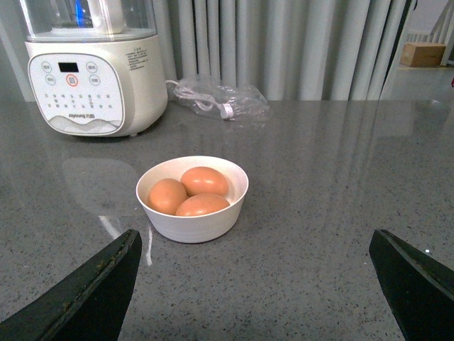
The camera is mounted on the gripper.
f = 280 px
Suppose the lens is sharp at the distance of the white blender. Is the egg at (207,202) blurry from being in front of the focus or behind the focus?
in front of the focus
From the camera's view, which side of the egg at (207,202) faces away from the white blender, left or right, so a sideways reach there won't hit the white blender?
right
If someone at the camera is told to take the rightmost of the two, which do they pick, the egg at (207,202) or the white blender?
the egg
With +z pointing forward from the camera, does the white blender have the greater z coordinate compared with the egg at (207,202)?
yes
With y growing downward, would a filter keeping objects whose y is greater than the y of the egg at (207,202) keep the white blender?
no
